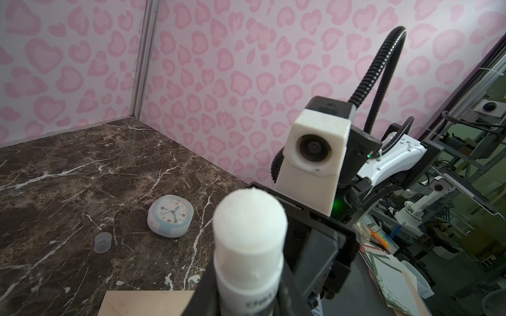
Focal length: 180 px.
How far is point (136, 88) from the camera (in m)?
0.722
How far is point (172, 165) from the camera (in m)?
0.611
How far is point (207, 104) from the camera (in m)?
0.723
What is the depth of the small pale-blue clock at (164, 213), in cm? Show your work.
Real size ≈ 9.7 cm
Edge pixels: (149, 208), (189, 223)
Size in pixels = √((189 - 149)² + (223 - 208)²) = 43 px
Depth = focal length × real size / size in pixels = 180 × 9.7 / 43 = 40.6 cm
